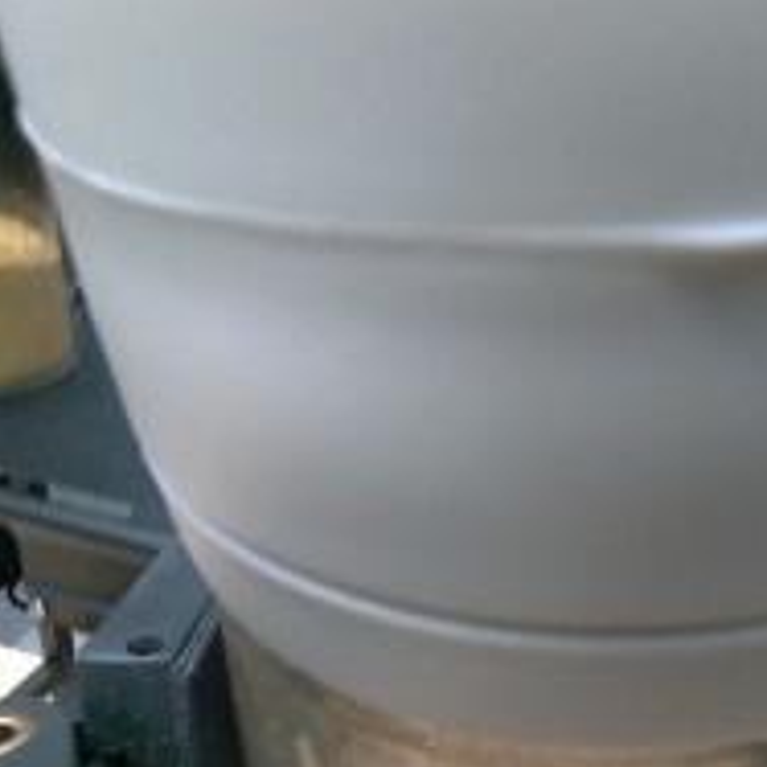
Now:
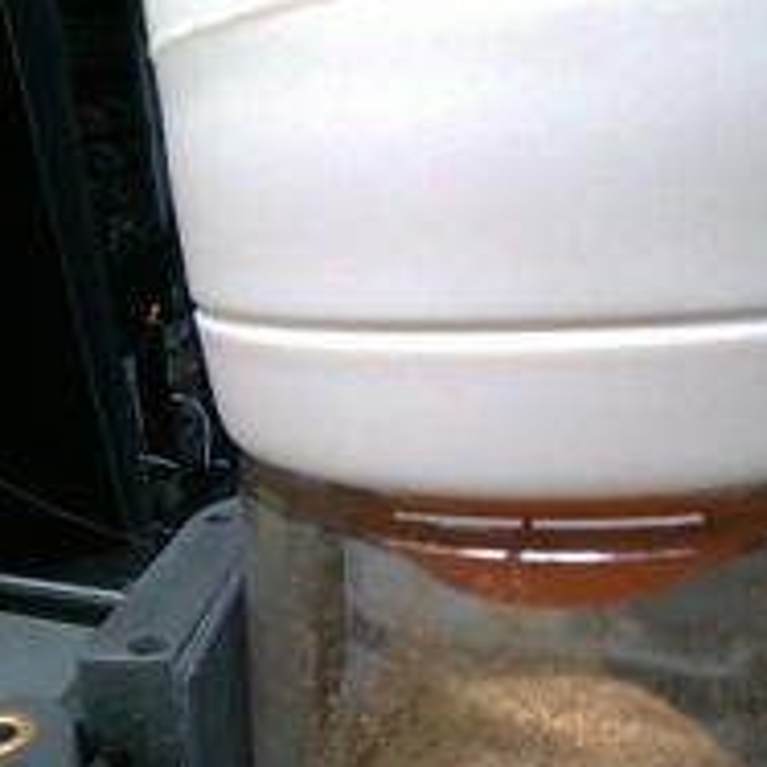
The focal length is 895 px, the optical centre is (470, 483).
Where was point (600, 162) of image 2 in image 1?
out of view
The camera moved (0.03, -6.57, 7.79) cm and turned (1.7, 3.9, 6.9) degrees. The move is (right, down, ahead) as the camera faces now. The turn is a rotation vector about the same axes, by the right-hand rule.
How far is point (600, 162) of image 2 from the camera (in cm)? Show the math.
Match in image 1: out of view, so can't triangulate
Estimated depth ≈ 5.0 cm
